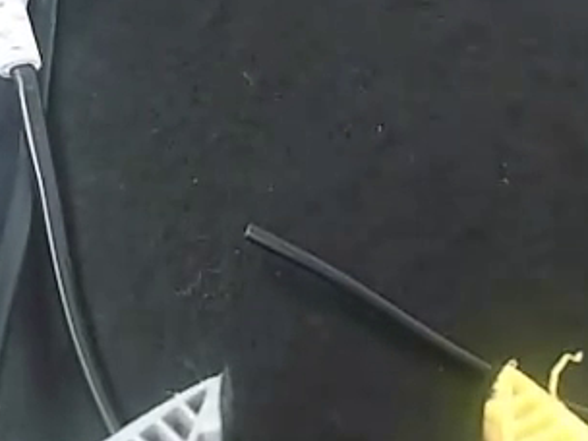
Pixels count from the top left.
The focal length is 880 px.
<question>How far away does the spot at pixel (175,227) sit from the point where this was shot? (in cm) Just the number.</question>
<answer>18.7</answer>
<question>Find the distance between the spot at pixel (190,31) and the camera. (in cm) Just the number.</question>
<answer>21.2</answer>
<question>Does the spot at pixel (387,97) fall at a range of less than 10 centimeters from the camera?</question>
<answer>No.</answer>
